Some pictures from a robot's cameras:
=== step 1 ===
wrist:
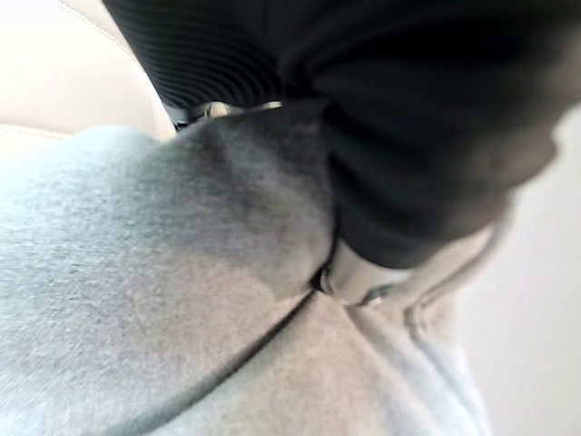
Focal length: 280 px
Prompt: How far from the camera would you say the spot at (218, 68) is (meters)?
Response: Around 0.074m.

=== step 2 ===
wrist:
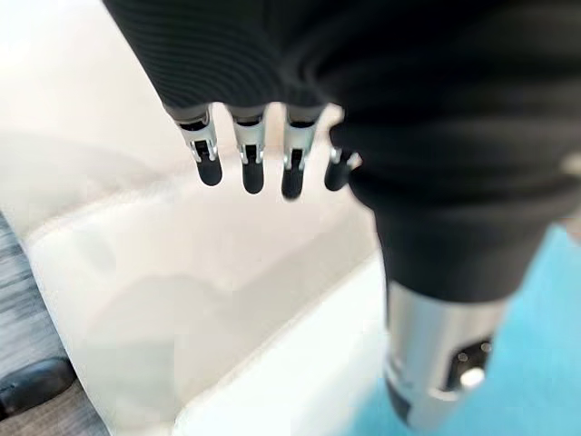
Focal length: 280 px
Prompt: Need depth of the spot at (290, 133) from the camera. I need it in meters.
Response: Around 0.143m.

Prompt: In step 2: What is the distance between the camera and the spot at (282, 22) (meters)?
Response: Around 0.055m.

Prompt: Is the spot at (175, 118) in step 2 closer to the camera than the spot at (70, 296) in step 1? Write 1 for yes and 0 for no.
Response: 0

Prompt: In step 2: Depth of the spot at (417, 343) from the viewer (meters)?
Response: Around 0.078m.

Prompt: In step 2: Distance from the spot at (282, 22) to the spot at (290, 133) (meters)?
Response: Around 0.088m.

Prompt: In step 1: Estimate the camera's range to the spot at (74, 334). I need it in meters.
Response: Around 0.066m.

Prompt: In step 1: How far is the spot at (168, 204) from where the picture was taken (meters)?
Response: Around 0.078m.

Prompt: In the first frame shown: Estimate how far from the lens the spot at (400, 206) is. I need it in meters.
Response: Around 0.065m.

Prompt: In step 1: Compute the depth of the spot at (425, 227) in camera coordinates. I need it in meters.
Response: Around 0.066m.

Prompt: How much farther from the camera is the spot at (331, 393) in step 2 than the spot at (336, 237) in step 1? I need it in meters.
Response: 0.128m.

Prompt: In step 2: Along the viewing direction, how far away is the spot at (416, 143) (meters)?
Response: Around 0.052m.

